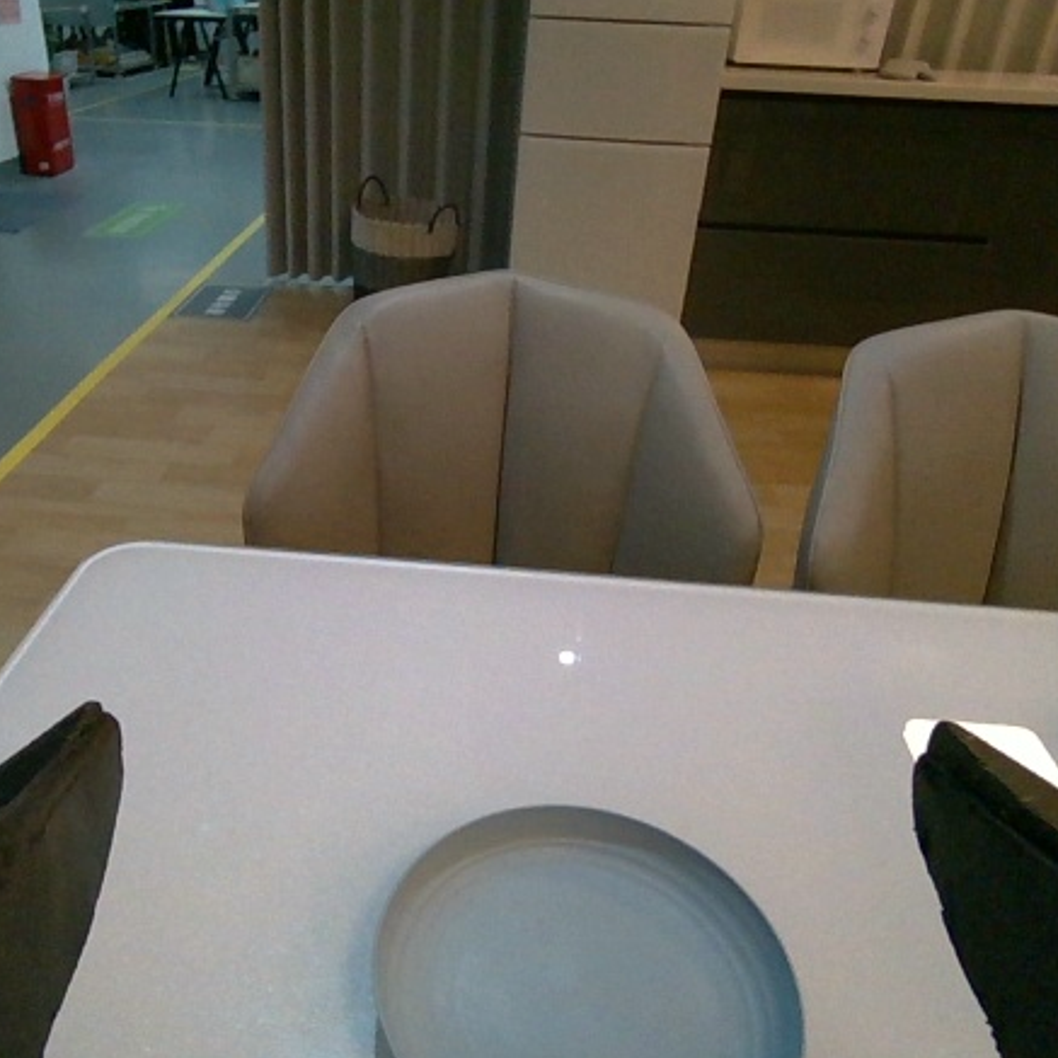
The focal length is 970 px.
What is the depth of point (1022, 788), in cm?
8.5
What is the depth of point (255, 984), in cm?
46.5
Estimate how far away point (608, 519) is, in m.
0.921
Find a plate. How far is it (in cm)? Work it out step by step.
Position in the image: (575, 962)
Opposite edges: (376, 957), (785, 957)
Apparent size = 785 - 376 = 409 px
True size ≈ 19.4 cm
Depth = focal length * true size / apparent size = 970 * 19.4 / 409 = 46.0 cm
